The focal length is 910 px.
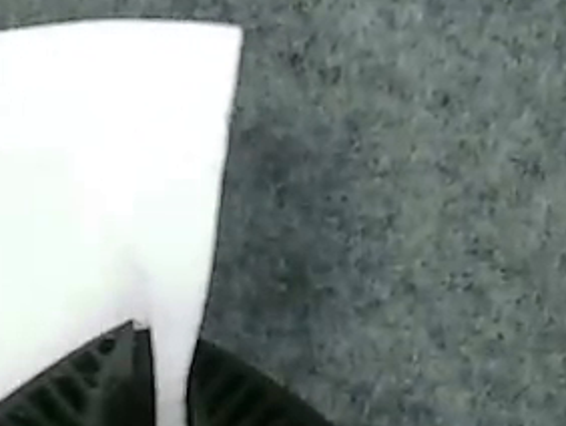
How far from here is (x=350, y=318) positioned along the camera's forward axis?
0.152 meters

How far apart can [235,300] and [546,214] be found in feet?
0.181

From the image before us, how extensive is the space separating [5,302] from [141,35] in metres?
0.045

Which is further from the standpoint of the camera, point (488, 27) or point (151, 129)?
point (488, 27)

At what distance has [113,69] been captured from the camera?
0.133 m

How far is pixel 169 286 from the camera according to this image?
0.443 feet

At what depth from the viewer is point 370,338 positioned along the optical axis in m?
0.153

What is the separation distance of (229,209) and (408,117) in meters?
0.033

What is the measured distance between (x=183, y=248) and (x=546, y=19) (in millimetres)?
73

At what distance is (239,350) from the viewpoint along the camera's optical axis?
0.486 ft

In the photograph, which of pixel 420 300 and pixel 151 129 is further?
pixel 420 300

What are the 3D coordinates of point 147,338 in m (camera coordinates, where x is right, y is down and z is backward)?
(-0.019, 0.018, -0.129)

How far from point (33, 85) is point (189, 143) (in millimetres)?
24

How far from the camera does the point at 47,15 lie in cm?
13.8

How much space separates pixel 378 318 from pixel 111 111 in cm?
5.6

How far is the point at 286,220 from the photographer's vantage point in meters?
0.149

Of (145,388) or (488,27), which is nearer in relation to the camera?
(145,388)

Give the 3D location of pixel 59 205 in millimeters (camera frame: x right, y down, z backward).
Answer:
(-33, -1, -131)

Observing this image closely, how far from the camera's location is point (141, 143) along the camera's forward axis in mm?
133

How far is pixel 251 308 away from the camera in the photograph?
14.8 centimetres

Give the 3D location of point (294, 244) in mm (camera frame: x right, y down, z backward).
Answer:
(2, 5, -149)
